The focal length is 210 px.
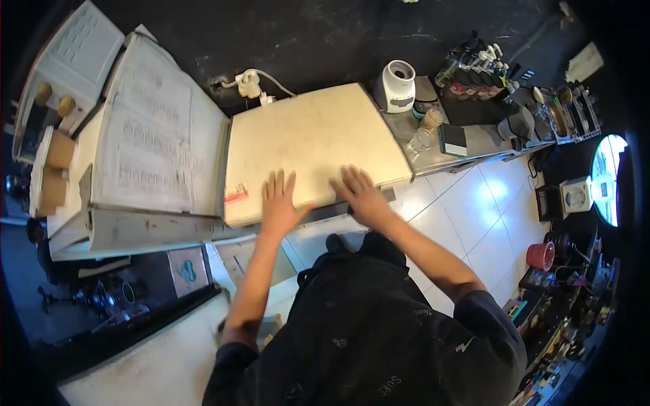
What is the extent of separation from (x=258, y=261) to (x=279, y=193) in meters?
0.182

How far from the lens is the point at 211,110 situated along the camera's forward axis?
2.266 feet

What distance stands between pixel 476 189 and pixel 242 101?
1.794 metres

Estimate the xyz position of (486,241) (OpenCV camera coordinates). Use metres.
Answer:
(1.554, 0.380, 1.378)

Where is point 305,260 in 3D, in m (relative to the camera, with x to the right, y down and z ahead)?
(-0.070, 0.445, 1.465)

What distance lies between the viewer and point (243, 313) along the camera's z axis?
0.380m

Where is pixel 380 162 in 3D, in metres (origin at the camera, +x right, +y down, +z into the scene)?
(0.178, -0.100, 0.535)

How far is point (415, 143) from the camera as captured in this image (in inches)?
27.91

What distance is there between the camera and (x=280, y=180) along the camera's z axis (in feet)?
1.808

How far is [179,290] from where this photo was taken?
148.3 centimetres

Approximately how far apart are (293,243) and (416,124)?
43.33 inches

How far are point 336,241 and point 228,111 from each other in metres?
1.038

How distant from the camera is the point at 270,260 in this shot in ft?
1.480

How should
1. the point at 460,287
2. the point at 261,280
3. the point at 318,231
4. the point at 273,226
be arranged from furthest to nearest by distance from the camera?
the point at 318,231 > the point at 273,226 > the point at 261,280 > the point at 460,287

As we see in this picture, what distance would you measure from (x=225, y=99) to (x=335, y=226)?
1067 mm

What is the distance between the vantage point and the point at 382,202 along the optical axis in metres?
0.475

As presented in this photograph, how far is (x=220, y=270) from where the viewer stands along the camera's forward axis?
1.458m

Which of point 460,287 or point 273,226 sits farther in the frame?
point 273,226

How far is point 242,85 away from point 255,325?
70.7 centimetres

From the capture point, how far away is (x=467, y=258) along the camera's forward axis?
1.364m

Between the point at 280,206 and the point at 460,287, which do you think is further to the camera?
the point at 280,206

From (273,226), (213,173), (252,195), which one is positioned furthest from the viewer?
(213,173)

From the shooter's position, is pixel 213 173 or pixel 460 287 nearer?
pixel 460 287
